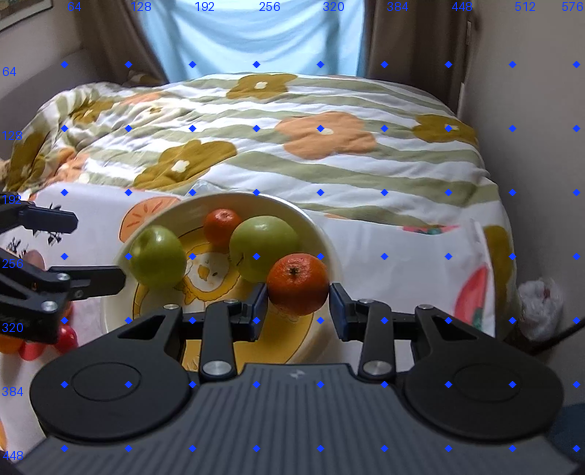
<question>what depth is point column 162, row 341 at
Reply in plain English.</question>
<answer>From where the picture was taken, point column 162, row 341 is about 2.6 inches away.</answer>
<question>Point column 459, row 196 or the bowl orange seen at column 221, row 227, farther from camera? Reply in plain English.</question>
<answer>Of point column 459, row 196 and the bowl orange seen at column 221, row 227, the more distant from the viewpoint is point column 459, row 196.</answer>
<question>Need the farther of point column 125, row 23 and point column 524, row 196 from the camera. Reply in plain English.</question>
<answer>Depth comparison of point column 125, row 23 and point column 524, row 196: the farther is point column 125, row 23.</answer>
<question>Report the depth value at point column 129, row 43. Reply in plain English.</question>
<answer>From where the picture was taken, point column 129, row 43 is about 45.6 inches away.</answer>
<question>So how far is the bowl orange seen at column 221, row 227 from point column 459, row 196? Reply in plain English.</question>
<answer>The Euclidean distance from the bowl orange seen at column 221, row 227 to point column 459, row 196 measures 20.7 inches.</answer>
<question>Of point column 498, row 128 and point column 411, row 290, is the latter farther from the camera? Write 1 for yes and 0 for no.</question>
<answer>0</answer>
